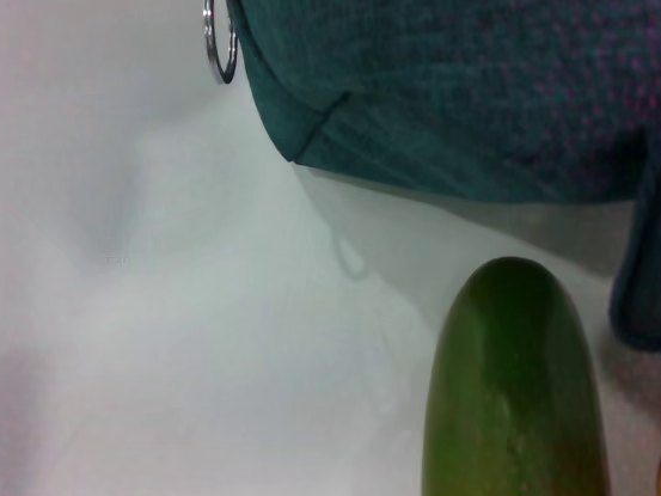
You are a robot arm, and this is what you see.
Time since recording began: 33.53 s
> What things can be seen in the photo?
A teal fabric bag, a metal ring, a cucumber and a white surface
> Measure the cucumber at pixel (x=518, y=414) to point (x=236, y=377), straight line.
~10.1 cm
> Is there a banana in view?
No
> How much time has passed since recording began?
33.53 s
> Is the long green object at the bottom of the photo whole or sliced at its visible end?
Whole
